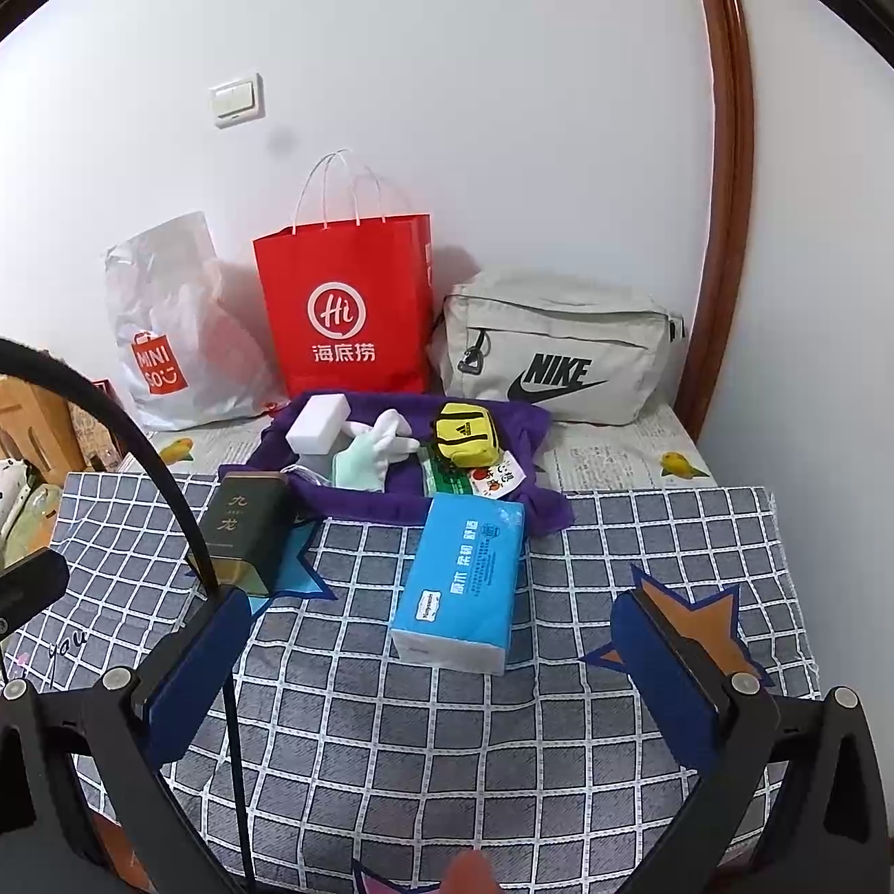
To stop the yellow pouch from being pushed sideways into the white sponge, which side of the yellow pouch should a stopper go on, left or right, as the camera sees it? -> left
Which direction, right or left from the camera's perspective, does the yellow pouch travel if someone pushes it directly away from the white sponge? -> right
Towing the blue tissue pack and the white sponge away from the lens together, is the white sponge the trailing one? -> no
